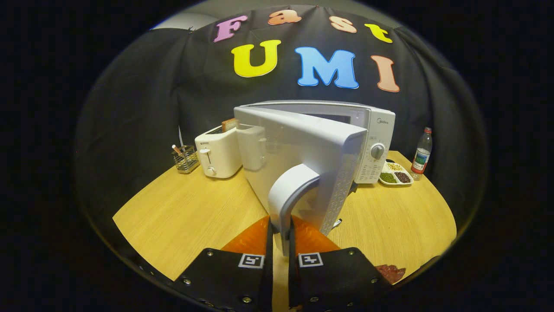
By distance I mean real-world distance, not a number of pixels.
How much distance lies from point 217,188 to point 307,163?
1.191 feet

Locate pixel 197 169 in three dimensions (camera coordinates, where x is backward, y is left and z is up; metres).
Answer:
(-0.509, 0.341, -0.037)

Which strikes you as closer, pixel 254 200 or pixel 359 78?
pixel 254 200

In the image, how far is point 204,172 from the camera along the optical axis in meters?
0.438

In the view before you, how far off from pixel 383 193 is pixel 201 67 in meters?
1.208

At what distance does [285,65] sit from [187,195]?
32.58 inches

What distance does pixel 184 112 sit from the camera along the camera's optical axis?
791 millimetres

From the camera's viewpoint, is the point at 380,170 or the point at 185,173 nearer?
the point at 380,170

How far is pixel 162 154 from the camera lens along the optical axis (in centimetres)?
70.2

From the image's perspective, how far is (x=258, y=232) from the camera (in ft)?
0.352

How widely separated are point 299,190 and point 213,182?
0.401m

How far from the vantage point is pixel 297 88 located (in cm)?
66.2

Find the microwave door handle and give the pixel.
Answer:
(289, 195)

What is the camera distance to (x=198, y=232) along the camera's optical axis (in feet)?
0.772

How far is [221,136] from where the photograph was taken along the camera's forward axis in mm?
385

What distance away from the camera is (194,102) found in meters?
0.758

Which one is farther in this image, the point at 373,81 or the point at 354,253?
the point at 373,81

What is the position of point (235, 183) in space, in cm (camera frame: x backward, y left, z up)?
(-41.3, 13.9, -7.8)
